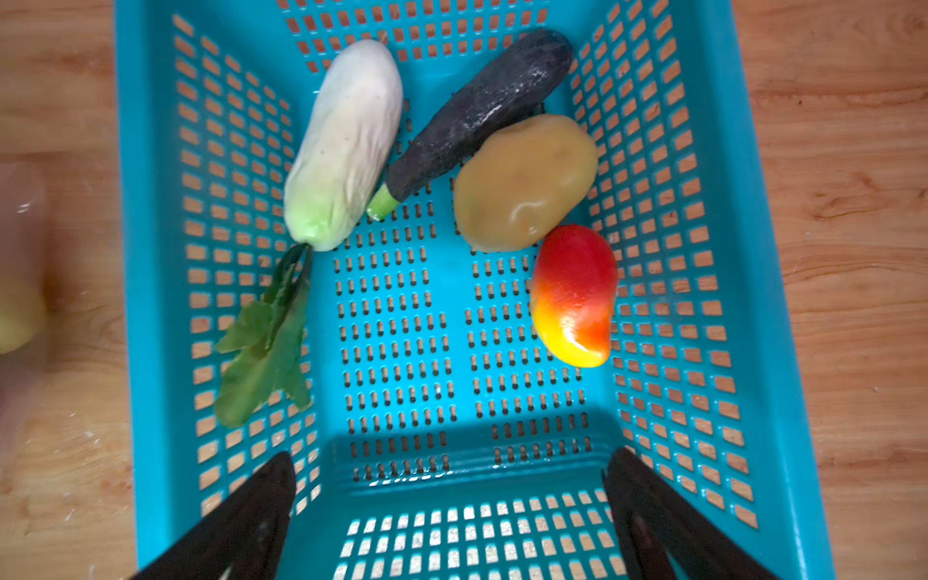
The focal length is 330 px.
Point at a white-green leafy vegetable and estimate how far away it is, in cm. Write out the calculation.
Position in the image: (349, 137)
Edges: (306, 242), (384, 47)
Span in pixels = √((384 − 306)² + (242 − 47)²) = 210 px
Real span ≈ 12.5 cm
Depth = focal length × real span / span in pixels = 330 × 12.5 / 210 = 19.6 cm
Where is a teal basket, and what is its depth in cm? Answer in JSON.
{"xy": [452, 442], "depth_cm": 22.6}
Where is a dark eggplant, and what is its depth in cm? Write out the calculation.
Position in the image: (523, 75)
Edges: (367, 213), (567, 39)
Span in pixels = √((567 − 367)² + (213 − 39)²) = 265 px
Real span ≈ 16.3 cm
Depth = focal length × real span / span in pixels = 330 × 16.3 / 265 = 20.3 cm
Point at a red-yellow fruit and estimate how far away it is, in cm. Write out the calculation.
Position in the image: (575, 276)
Edges: (531, 290), (614, 300)
Span in pixels = √((614 − 531)² + (300 − 290)²) = 84 px
Real span ≈ 4.7 cm
Depth = focal length × real span / span in pixels = 330 × 4.7 / 84 = 18.5 cm
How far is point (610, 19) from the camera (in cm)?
19.2
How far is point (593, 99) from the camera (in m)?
0.21
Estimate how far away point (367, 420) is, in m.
0.23
